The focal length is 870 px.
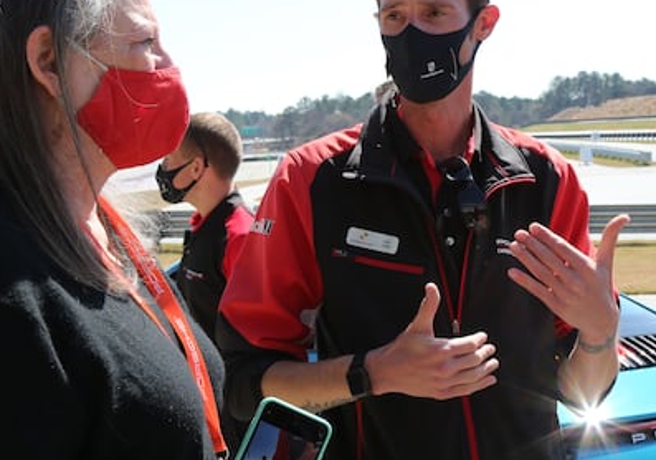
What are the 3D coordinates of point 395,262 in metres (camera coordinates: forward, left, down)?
(2.42, -0.19, 0.09)

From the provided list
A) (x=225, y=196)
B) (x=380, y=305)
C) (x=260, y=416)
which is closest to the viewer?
(x=260, y=416)

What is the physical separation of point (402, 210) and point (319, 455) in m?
0.87

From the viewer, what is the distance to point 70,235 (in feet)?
4.92

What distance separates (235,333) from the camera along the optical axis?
257 centimetres

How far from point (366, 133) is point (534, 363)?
83 centimetres

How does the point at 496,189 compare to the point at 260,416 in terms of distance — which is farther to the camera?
the point at 496,189

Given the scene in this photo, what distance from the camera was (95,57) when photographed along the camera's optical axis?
1.65m

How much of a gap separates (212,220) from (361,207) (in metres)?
2.17

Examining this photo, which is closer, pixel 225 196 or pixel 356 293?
pixel 356 293

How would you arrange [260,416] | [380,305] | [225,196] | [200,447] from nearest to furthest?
[200,447] < [260,416] < [380,305] < [225,196]

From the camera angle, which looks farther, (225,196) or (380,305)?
(225,196)

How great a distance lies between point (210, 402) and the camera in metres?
1.80

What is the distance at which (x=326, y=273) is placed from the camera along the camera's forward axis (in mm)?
2456

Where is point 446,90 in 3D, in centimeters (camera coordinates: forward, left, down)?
(263, -36, -43)

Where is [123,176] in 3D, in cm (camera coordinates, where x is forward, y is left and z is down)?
(222, 52, -14)

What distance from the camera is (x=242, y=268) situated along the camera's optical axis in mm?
2616

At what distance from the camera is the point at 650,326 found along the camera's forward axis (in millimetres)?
4691

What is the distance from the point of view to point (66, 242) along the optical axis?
1482 millimetres

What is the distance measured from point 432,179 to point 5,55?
1.34m

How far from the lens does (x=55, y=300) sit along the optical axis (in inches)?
53.9

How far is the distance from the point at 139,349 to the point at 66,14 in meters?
0.62

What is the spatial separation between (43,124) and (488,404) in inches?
54.7
